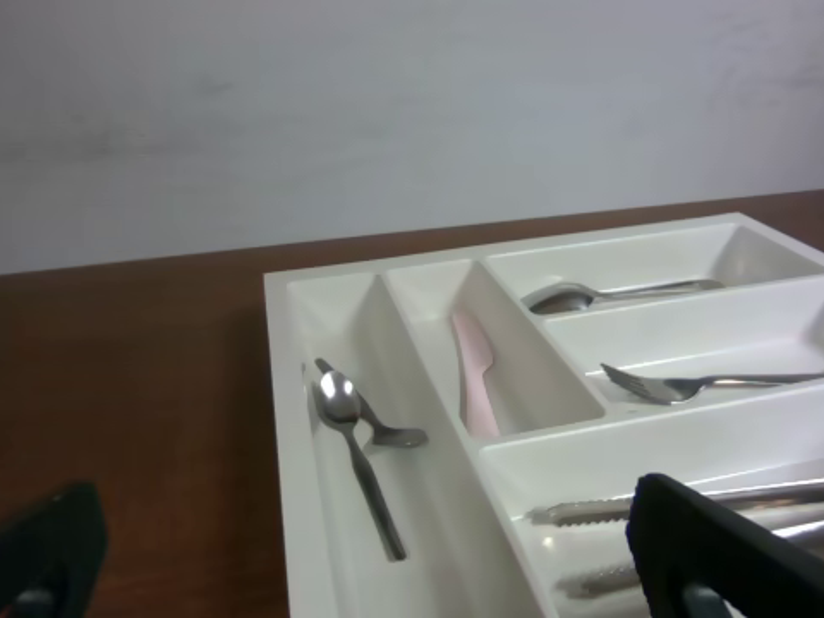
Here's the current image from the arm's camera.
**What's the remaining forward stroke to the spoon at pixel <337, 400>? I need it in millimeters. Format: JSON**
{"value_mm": 232}

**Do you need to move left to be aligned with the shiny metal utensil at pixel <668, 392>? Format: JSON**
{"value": false}

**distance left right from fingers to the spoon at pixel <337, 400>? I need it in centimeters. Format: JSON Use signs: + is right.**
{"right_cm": -2.2}

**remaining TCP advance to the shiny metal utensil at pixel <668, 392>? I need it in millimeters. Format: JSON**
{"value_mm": 232}

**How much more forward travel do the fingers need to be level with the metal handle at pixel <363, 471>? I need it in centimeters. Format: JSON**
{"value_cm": 18.2}

